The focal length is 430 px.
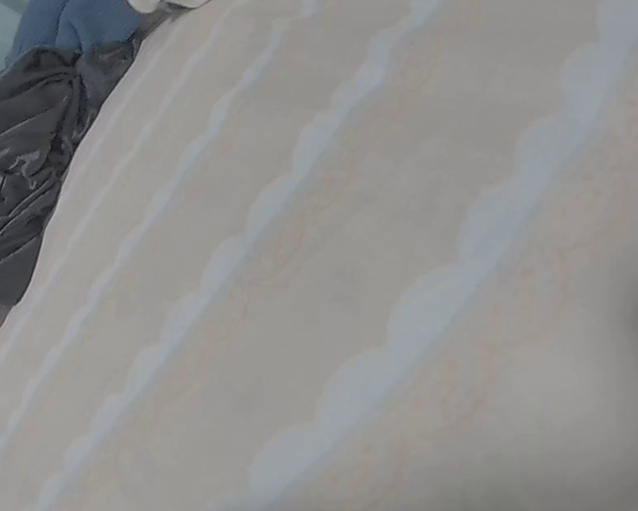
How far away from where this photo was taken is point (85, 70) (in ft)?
1.177

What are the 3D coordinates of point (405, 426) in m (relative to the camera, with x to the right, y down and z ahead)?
(0.023, 0.039, 0.103)

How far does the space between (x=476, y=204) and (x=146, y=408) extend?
133 mm

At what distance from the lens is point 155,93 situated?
0.293 meters

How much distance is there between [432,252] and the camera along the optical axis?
0.410ft

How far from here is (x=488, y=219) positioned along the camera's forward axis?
0.121 meters

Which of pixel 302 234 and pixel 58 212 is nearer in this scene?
pixel 302 234

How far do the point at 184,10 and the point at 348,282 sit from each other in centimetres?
32.2

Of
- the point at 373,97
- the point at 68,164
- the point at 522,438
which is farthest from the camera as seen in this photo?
the point at 68,164

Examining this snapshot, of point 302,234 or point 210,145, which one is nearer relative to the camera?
point 302,234

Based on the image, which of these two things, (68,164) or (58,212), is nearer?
(58,212)

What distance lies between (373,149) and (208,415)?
10.5 cm

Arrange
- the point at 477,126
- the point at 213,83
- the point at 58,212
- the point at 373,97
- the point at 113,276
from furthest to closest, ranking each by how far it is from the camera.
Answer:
the point at 58,212 → the point at 213,83 → the point at 113,276 → the point at 373,97 → the point at 477,126

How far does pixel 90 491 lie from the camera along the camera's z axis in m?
0.143

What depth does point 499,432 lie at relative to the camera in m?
0.093

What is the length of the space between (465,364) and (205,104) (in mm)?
196

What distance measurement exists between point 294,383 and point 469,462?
54 mm

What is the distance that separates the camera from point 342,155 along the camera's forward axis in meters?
0.161

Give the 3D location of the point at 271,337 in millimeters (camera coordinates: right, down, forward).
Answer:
(-14, 26, 138)

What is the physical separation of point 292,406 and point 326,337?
0.022 m

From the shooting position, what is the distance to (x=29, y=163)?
1.058ft

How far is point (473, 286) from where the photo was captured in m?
0.114

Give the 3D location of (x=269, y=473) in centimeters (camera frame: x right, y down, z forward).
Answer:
(-1.1, 6.1, 11.3)
